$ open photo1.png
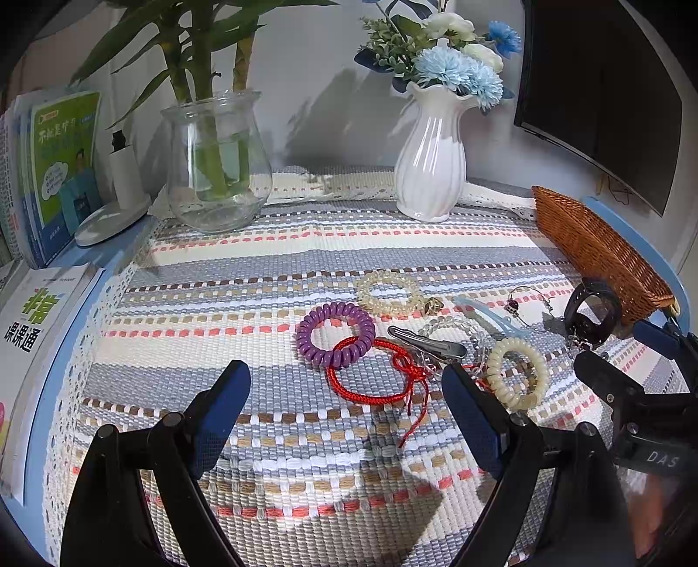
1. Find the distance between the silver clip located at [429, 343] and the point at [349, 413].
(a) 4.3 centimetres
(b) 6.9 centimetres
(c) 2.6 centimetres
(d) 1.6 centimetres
b
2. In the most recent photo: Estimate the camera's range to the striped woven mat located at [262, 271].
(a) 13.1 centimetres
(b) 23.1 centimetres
b
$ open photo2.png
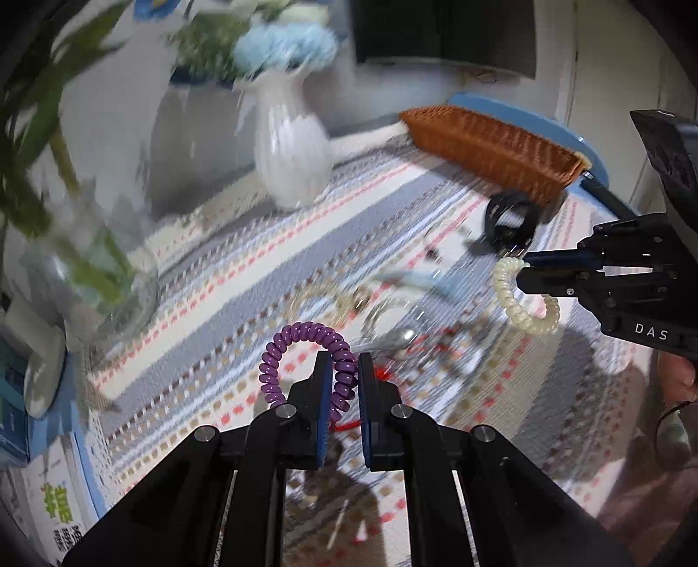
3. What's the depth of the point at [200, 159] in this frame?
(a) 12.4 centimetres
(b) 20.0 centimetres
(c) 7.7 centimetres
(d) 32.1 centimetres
d
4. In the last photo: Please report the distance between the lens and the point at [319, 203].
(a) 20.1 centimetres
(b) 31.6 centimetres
b
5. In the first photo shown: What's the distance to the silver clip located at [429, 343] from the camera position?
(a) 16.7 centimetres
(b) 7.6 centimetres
a
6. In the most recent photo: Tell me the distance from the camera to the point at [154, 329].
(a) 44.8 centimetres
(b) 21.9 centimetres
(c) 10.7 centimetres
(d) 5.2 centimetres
b
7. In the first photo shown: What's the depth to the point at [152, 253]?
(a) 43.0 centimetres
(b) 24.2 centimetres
b
